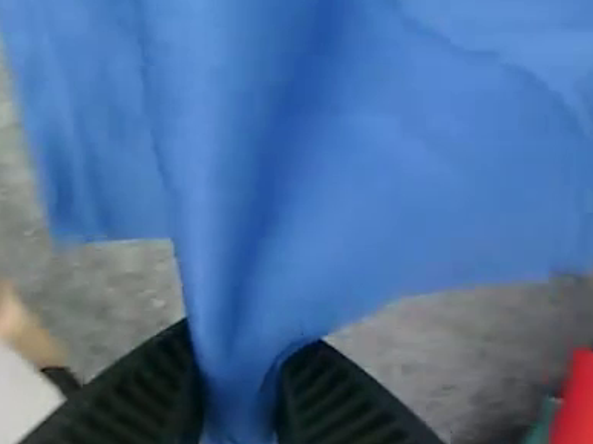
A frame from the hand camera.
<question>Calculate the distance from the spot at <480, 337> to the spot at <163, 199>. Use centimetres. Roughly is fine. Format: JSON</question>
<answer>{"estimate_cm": 12}</answer>
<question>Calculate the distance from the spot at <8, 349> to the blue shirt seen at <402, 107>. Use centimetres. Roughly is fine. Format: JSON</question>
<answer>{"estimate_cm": 15}</answer>
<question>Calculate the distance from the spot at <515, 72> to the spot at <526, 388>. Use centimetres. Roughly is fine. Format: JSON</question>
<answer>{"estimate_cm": 12}</answer>
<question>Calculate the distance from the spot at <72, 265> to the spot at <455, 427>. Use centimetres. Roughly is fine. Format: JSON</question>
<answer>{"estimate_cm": 15}</answer>
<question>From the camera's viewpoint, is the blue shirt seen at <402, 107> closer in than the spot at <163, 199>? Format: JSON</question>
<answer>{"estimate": true}</answer>
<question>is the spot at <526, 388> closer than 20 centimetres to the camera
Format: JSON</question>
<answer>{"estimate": false}</answer>
